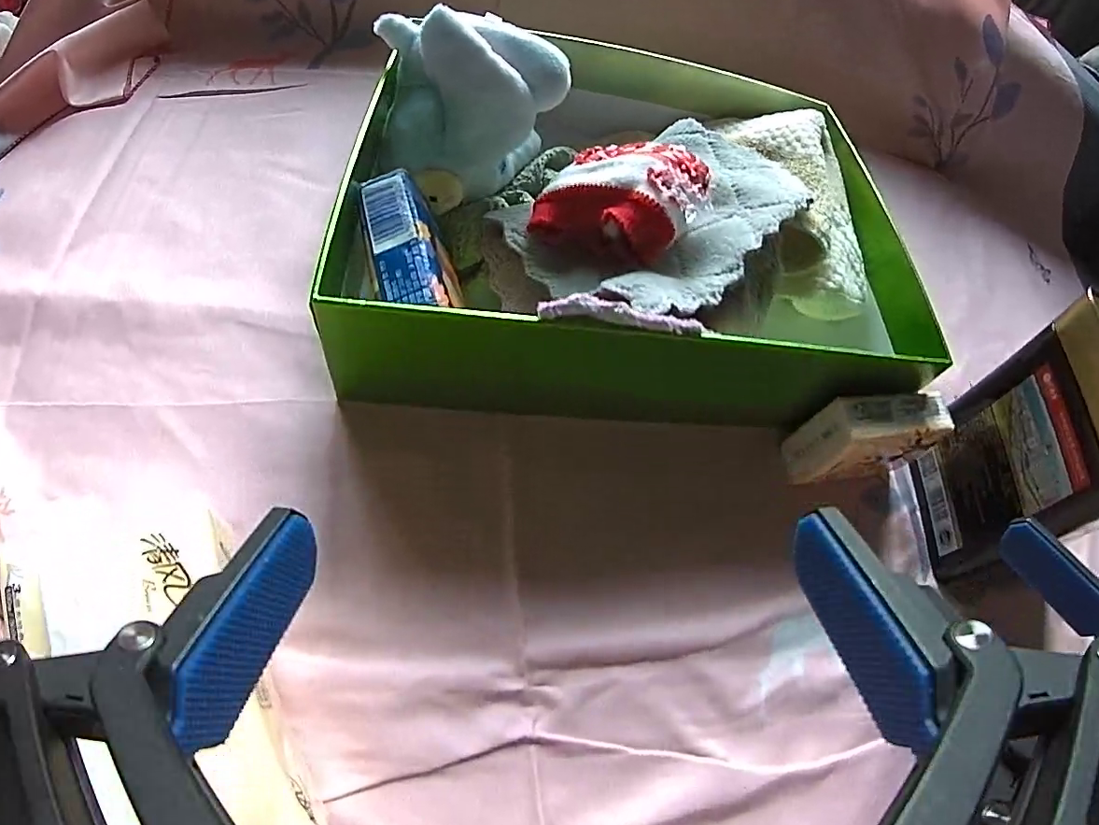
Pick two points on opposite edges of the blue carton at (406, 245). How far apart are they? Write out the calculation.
Physical size ≈ 2.8 cm
Endpoints: (369, 256), (438, 236)
Size in the image = √((438 − 369)² + (256 − 236)²) = 72 px
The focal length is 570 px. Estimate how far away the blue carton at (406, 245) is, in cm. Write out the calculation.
Distance from the camera = focal length × physical size ÷ size in the image = 570 × 2.8 ÷ 72 = 22.2 cm
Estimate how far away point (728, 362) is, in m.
0.209
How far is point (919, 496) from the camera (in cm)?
26.4
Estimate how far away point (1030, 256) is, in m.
0.465
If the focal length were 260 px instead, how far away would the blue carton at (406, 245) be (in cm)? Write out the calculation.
Distance from the camera = focal length × physical size ÷ size in the image = 260 × 2.8 ÷ 72 = 10.1 cm
